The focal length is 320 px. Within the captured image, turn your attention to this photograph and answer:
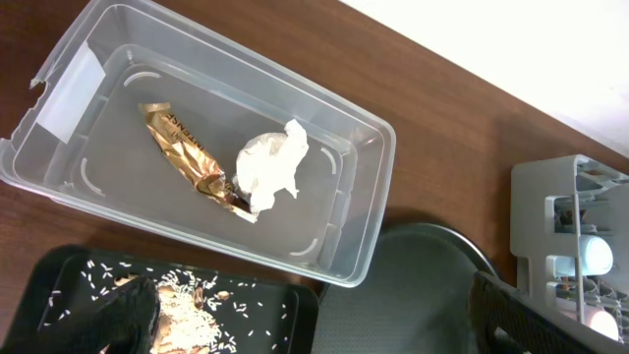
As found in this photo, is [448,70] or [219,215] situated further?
[448,70]

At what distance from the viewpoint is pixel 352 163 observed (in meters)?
0.445

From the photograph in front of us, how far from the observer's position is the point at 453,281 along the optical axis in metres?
0.489

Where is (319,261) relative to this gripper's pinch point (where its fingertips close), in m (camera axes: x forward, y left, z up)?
(0.311, -0.007, -0.072)

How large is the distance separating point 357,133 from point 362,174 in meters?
0.053

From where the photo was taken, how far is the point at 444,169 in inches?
20.84

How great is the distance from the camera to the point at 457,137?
0.555 m

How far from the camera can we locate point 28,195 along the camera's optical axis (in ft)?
1.004

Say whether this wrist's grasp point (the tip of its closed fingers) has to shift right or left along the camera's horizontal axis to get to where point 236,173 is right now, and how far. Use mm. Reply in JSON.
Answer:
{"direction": "left", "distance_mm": 89}

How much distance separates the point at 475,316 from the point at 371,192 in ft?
0.885

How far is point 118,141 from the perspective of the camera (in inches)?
13.43

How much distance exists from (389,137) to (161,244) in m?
0.277

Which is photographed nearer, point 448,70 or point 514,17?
point 514,17

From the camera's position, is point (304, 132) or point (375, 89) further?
point (375, 89)

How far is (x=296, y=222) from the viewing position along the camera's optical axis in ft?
1.327

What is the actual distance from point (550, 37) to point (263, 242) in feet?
1.726

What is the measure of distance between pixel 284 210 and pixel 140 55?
24.5 centimetres

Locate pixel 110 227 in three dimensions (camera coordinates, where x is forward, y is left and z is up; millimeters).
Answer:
(328, 212, -52)

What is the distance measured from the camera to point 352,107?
1.170 ft

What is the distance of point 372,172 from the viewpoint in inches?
14.74

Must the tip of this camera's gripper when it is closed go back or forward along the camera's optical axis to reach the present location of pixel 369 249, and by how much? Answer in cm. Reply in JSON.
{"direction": "forward", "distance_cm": 22.8}

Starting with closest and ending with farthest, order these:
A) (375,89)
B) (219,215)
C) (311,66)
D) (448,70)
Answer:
1. (219,215)
2. (311,66)
3. (375,89)
4. (448,70)

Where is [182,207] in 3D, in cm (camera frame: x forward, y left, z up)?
(35.4, 14.8, -3.4)

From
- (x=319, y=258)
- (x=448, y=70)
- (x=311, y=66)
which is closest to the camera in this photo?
(x=319, y=258)

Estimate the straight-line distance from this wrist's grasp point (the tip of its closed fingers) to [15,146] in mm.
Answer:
277

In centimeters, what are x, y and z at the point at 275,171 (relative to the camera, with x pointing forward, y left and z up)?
(36.0, 4.5, 0.7)

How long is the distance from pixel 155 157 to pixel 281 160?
139 millimetres
